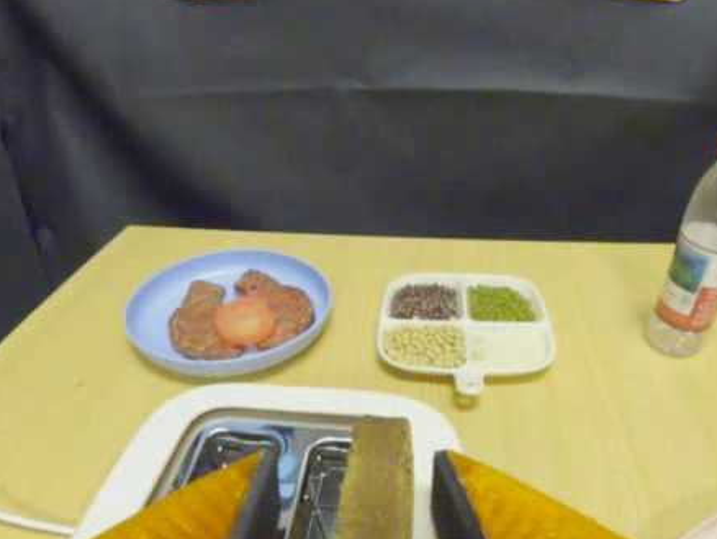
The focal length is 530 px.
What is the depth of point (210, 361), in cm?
40.9
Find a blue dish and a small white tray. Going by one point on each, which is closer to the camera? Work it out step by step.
Blue dish: at (220, 267), depth ~ 57.0 cm
Small white tray: at (511, 349), depth ~ 44.8 cm
Comparison: 44.8 < 57.0
Closer: small white tray
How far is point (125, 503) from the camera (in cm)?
12.8
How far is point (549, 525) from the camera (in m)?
0.09
